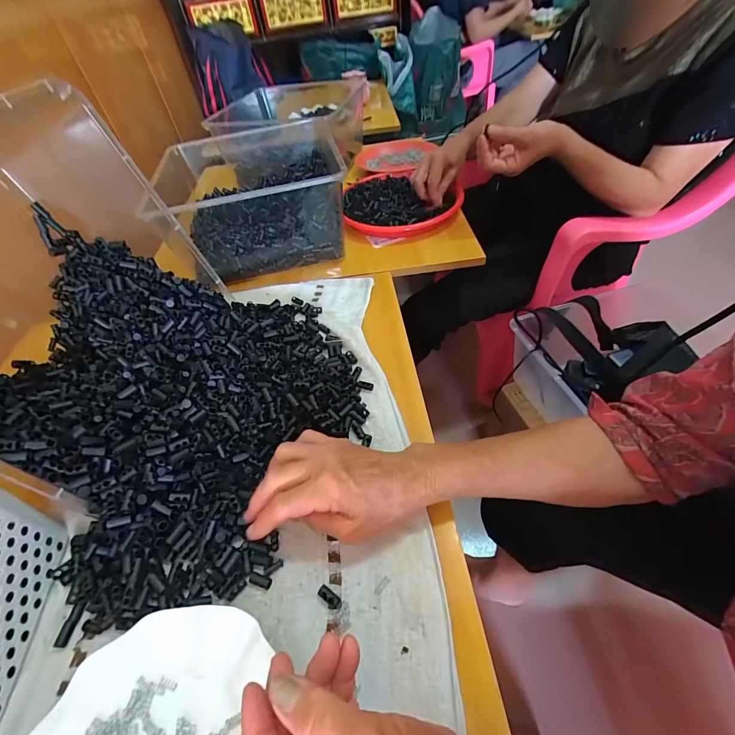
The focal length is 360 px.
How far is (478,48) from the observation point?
180.5cm

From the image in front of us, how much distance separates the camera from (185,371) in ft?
1.320

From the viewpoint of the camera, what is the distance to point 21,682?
0.279m

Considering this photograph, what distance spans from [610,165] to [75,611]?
34.29 inches

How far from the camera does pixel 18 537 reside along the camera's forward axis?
0.973 ft

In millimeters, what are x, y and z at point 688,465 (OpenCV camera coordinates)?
(263, 80, 297)

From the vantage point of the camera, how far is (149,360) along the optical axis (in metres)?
0.395

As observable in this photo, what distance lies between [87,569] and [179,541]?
0.250 ft

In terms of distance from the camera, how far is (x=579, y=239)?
1.966 ft

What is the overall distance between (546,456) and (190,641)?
323 millimetres

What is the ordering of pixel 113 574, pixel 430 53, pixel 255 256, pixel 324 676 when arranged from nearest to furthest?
pixel 324 676, pixel 113 574, pixel 255 256, pixel 430 53

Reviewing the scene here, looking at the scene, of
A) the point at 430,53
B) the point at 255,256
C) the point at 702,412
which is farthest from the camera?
the point at 430,53

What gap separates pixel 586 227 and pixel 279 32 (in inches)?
65.48

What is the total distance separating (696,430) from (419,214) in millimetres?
519

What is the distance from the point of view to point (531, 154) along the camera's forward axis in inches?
20.95

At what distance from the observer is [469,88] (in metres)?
1.911

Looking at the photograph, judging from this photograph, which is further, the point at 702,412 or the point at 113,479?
the point at 113,479

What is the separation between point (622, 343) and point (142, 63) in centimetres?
168.8

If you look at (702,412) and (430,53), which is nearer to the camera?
(702,412)

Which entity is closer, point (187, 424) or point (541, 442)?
point (541, 442)

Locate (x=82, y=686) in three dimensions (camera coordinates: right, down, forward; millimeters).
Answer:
(-207, 232, 264)

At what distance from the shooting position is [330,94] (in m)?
1.093

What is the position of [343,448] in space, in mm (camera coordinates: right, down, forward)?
(-21, 70, 312)
